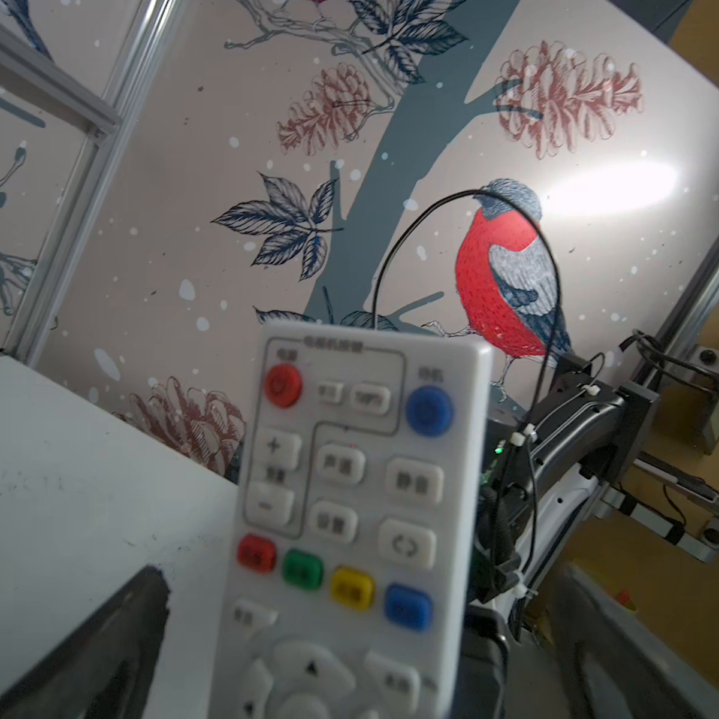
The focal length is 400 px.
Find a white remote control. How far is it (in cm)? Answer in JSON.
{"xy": [343, 605], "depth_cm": 6.9}
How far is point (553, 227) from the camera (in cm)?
68.3
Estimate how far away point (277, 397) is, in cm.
7.4
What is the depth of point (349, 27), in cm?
65.0
